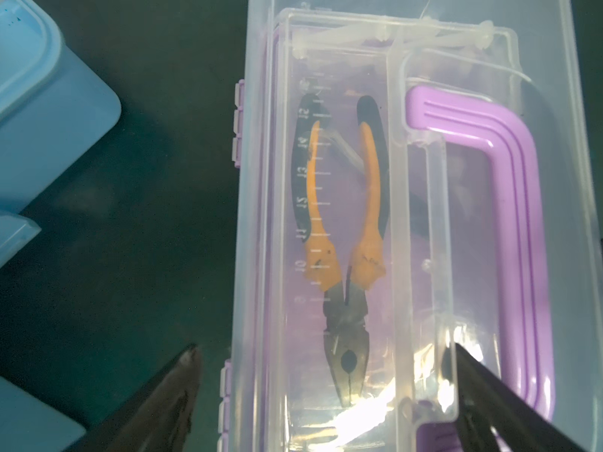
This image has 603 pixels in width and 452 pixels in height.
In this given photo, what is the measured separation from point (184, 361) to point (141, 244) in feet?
0.477

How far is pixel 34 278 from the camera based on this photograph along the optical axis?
20.5 centimetres

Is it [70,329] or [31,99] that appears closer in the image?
[31,99]

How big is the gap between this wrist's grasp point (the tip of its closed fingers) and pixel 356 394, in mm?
58

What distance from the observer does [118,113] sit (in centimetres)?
21.4

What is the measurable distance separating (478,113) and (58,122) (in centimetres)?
24.9

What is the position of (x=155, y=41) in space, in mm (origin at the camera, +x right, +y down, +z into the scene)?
(-120, -144, 219)

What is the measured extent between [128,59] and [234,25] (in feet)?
0.297

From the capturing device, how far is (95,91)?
7.36 inches

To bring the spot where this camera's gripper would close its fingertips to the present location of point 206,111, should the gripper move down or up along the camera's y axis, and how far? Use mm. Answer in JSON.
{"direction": "up", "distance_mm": 137}

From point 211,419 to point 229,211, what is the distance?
14.5 centimetres

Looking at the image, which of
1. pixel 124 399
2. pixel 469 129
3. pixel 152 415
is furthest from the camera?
pixel 124 399

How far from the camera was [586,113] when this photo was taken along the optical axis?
21.2cm

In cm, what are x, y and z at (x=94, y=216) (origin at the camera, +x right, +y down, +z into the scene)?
(-15.8, -0.7, 20.8)

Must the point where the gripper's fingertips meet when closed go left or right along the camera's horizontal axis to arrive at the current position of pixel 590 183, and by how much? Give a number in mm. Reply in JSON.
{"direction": "right", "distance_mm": 251}

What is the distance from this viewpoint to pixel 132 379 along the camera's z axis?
0.197m

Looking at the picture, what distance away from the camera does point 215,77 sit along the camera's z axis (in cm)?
21.6

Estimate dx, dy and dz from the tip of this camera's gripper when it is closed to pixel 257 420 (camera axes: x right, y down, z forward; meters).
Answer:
(-0.029, 0.039, 0.031)

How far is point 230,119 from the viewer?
8.37 inches

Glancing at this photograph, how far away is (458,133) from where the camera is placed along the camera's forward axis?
4.15 inches

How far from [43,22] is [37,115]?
0.160 ft

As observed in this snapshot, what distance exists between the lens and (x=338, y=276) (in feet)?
0.487

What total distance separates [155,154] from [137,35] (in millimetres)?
97

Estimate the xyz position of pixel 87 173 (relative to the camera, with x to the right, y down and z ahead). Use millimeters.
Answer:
(-165, -38, 211)

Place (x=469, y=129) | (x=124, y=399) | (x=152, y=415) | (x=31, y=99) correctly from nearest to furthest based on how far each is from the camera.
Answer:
(x=152, y=415)
(x=469, y=129)
(x=31, y=99)
(x=124, y=399)

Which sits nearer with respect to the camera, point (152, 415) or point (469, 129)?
point (152, 415)

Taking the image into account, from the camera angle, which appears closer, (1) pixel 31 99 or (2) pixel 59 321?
(1) pixel 31 99
